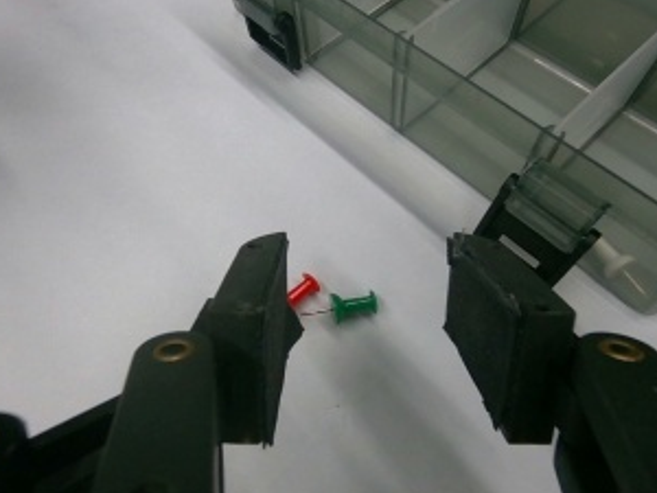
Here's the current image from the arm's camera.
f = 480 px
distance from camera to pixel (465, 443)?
4.8 in
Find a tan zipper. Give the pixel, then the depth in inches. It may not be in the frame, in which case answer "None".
None
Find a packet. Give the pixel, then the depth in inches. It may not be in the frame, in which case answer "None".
None
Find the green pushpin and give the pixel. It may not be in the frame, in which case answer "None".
(355, 305)
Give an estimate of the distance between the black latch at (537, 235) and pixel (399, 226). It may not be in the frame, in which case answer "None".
1.6 in
